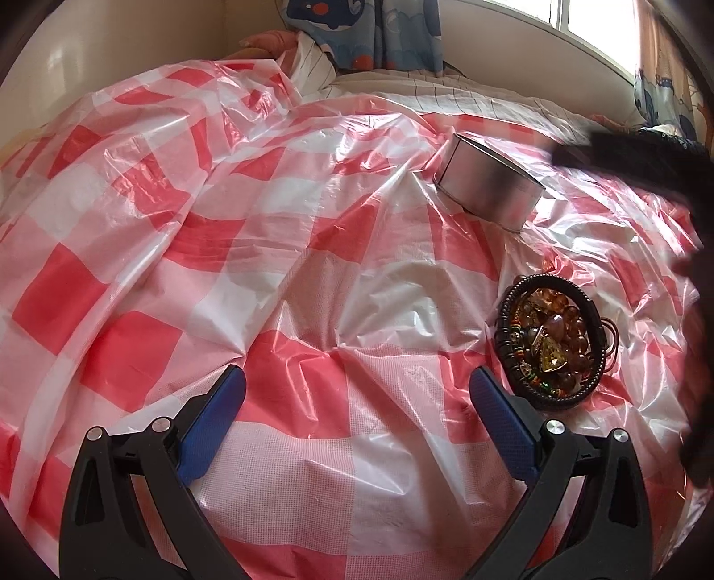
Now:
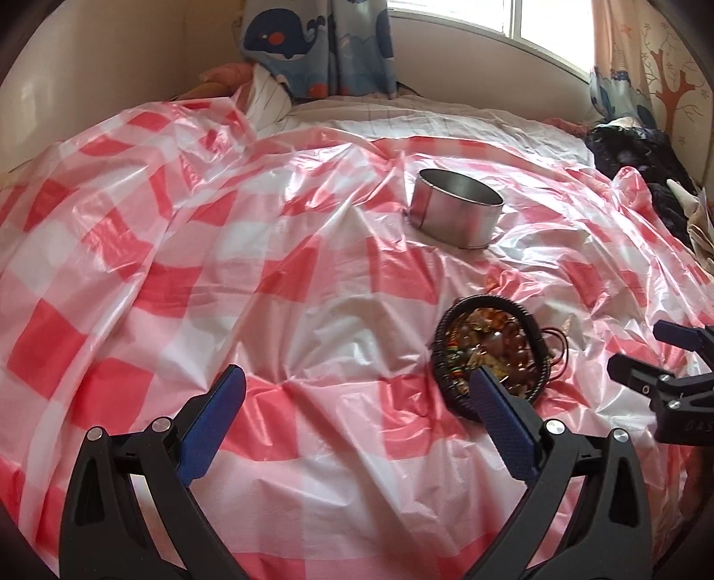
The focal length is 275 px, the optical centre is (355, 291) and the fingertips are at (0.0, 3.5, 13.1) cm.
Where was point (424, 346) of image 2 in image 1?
[485, 323]
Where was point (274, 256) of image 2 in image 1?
[327, 214]
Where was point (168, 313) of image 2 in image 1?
[203, 267]
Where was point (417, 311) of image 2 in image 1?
[479, 284]
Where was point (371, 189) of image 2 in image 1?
[426, 159]
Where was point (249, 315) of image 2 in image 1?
[298, 272]
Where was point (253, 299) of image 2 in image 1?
[304, 255]
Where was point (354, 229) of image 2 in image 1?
[412, 195]
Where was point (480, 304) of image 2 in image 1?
[542, 285]
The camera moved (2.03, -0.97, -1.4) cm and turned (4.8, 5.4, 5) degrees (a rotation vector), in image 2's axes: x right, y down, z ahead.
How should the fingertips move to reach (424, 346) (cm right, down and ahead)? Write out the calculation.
Match in image 1: (485, 323)
Lens distortion: too large to triangulate
Depth ≈ 16.1 cm
Right of the camera ≈ 4.2 cm
Down from the camera ≈ 3.4 cm
From the fingertips = (right, down, depth) - fingertips = (4.2, 3.4, 16.1) - (0.0, 3.5, 13.1) = (4.2, -0.1, 3.0) cm
Between the fingers? no
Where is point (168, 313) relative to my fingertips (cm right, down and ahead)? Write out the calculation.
Match in image 1: (203, 267)
Lens distortion: too large to triangulate
Depth ≈ 16.8 cm
Right of the camera ≈ -13.8 cm
Down from the camera ≈ 1.7 cm
From the fingertips = (right, down, depth) - fingertips = (-13.8, 1.7, 16.8) - (0.0, 3.5, 13.1) = (-13.8, -1.8, 3.7) cm
Between the fingers? no
